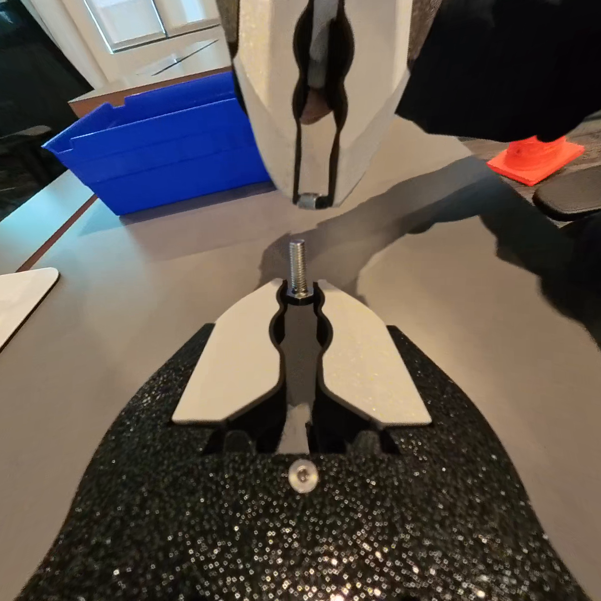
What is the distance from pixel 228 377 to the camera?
75 millimetres

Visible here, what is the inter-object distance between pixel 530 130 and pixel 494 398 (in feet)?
0.763

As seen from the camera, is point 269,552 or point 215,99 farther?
point 215,99

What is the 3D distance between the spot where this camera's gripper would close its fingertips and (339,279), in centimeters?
8.9

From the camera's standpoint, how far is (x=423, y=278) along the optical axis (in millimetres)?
211

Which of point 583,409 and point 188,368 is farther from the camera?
point 583,409

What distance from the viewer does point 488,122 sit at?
0.215m

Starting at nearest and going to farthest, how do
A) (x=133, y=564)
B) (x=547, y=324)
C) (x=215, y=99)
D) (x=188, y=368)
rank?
(x=133, y=564) < (x=188, y=368) < (x=547, y=324) < (x=215, y=99)

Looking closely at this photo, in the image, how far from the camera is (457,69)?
18.3 cm

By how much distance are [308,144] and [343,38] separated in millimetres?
313

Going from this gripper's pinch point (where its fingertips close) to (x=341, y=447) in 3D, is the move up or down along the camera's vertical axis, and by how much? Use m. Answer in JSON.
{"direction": "down", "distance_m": 0.092}

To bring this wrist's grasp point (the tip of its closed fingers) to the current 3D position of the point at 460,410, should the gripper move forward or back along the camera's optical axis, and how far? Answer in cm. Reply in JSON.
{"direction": "back", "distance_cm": 7.8}

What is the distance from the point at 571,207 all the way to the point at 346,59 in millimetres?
380

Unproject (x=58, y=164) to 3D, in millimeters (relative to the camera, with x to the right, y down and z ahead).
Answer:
(-1010, -568, 1050)

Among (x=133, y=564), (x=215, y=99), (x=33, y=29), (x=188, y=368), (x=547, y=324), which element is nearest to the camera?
(x=133, y=564)

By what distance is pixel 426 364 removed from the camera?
79 mm

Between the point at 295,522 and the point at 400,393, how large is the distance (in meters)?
0.041

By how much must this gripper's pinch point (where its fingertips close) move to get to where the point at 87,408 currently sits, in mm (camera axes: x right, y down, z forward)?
(-157, 88, 41)

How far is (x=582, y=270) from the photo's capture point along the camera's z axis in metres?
0.190

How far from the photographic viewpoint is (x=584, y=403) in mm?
137

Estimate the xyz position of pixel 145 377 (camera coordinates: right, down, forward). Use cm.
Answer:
(-11.9, 5.9, 19.4)

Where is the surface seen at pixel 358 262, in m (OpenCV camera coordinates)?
(0.054, -0.036, 0.235)

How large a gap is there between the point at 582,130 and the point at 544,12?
2.318 meters

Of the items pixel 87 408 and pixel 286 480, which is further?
pixel 87 408

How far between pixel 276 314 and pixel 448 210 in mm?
251

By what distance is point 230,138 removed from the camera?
12.44 inches

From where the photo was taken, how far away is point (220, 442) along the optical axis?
0.063 metres
